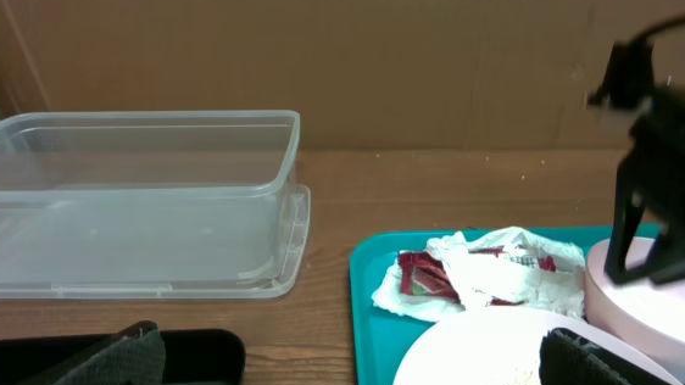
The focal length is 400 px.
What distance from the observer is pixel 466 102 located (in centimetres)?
58.1

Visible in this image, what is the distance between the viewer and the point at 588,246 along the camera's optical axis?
0.388m

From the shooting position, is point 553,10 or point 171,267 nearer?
point 171,267

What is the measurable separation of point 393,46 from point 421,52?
40mm

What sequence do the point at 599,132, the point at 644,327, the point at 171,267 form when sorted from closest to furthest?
the point at 644,327
the point at 171,267
the point at 599,132

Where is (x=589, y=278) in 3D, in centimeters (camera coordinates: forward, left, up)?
(28.1, -18.1, -6.3)

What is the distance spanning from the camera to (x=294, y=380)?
0.269 meters

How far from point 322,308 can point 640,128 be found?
24.9 cm

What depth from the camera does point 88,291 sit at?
1.115 feet

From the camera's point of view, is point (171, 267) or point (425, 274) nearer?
point (425, 274)

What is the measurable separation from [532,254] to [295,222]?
0.232 m

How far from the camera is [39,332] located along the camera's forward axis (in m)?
0.310

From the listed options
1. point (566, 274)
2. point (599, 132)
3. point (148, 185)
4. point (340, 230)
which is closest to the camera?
point (566, 274)

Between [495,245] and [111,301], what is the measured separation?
13.23 inches

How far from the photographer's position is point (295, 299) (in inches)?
13.28

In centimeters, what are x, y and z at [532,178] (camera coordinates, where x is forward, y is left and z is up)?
(52.8, -25.7, 1.9)

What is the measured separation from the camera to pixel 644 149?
0.198 metres

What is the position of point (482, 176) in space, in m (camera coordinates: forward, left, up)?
(0.533, -0.190, 0.022)

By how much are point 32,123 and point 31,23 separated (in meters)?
0.188

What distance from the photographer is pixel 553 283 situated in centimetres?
30.3

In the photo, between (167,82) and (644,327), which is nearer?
(644,327)

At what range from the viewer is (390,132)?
60.7cm

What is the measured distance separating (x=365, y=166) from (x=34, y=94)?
49.7cm
